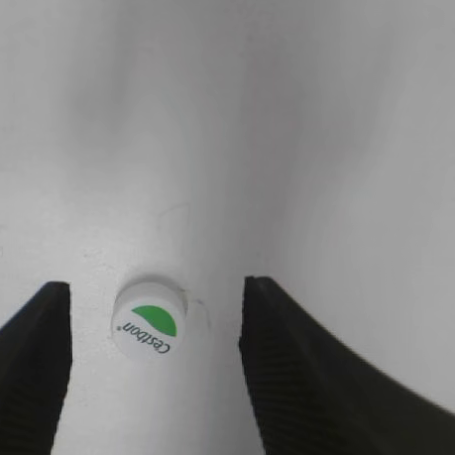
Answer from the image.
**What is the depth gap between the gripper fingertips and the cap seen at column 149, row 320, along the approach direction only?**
~6.4 centimetres

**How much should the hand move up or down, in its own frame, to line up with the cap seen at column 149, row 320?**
5.0 centimetres down

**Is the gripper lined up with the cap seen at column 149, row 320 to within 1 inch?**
No

